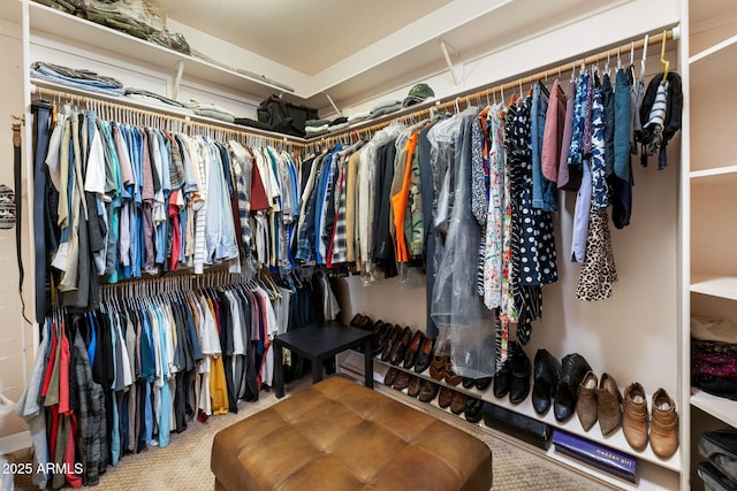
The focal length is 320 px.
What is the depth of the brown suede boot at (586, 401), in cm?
143.1
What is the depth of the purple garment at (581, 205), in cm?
120.5
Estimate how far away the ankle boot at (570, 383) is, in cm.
152.6
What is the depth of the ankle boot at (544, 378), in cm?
160.6
